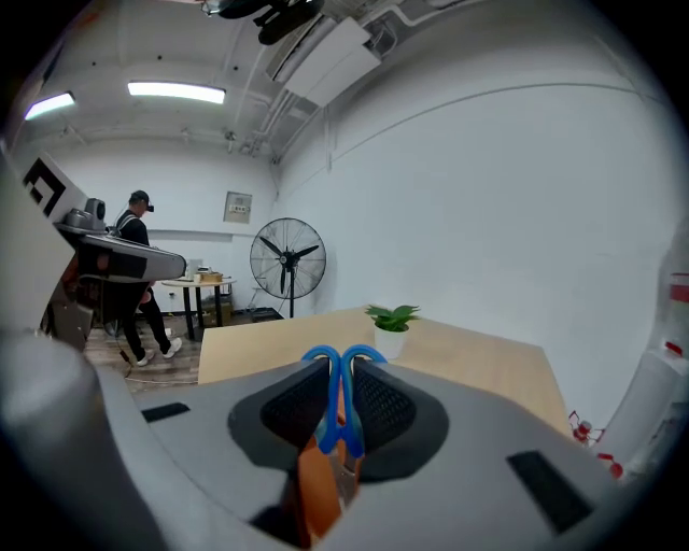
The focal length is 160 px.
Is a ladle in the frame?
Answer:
nope
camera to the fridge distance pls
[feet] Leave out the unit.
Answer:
not found
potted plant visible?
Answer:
yep
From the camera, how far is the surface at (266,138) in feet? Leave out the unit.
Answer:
6.2
